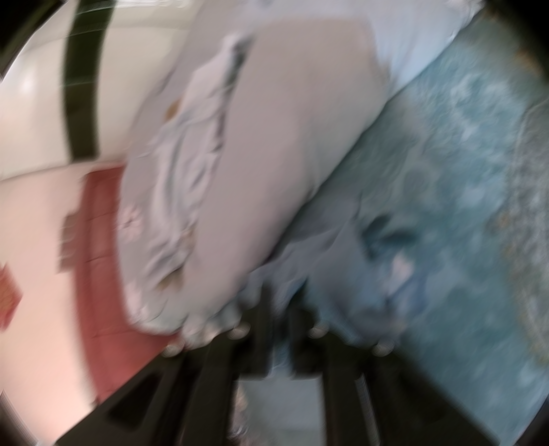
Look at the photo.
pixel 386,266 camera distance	5.0 in
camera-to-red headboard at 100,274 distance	29.1 in
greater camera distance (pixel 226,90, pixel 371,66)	pixel 226,90
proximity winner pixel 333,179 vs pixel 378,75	pixel 378,75
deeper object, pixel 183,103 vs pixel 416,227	pixel 183,103
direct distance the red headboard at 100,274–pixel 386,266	42.9 in
